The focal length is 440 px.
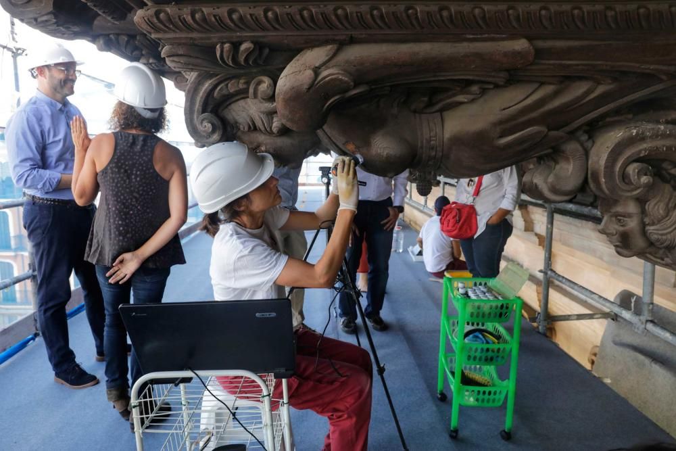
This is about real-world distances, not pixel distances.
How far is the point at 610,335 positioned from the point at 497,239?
0.75m

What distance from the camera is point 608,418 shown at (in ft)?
6.08

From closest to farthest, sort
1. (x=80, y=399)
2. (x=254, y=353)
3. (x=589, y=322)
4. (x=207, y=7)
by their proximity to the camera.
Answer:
(x=207, y=7) → (x=254, y=353) → (x=80, y=399) → (x=589, y=322)

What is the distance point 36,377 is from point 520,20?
2529 millimetres

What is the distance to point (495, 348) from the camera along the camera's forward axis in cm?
173

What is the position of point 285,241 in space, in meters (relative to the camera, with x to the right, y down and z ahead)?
(-0.25, 0.07, 2.08)

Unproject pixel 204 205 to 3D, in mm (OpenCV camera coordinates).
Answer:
(-375, -55, 1238)

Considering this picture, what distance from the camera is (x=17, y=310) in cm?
275

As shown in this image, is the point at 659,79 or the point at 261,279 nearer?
the point at 659,79

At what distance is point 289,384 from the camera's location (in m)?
1.29

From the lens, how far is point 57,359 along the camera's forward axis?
6.63 feet

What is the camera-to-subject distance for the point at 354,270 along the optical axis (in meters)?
2.74

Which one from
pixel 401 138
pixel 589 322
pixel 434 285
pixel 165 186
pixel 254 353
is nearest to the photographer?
pixel 401 138

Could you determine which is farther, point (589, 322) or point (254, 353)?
point (589, 322)

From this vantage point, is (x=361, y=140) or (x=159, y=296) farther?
(x=159, y=296)

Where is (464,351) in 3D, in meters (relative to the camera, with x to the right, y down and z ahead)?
(0.49, 0.49, 1.72)

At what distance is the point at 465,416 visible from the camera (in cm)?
190

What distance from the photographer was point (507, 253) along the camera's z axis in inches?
145

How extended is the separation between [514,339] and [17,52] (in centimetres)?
323

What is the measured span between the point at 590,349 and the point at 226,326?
2.41m

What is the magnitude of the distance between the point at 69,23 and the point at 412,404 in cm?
186

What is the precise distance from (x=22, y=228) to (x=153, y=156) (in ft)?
6.46

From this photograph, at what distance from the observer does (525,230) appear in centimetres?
320
